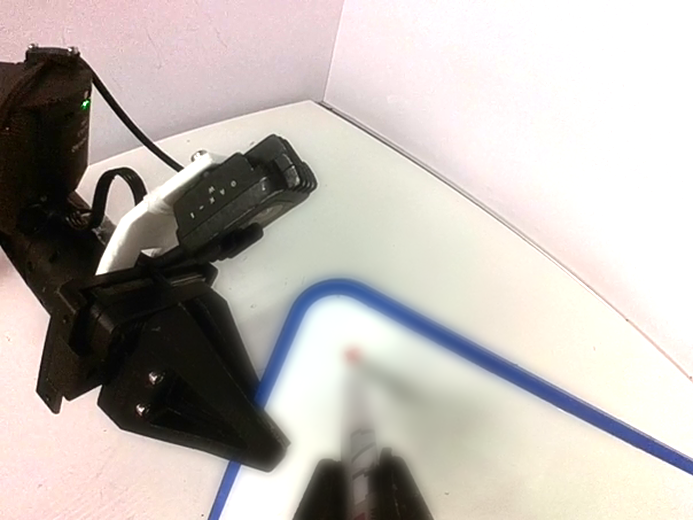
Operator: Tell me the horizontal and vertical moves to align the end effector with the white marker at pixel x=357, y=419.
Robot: The end effector points straight at the white marker at pixel x=357, y=419 after shifting 0.3 centimetres to the left and 0.3 centimetres up.
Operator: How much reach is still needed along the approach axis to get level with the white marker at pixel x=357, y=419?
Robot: The white marker at pixel x=357, y=419 lies ahead of the gripper tips, along the gripper axis, by 1.7 centimetres.
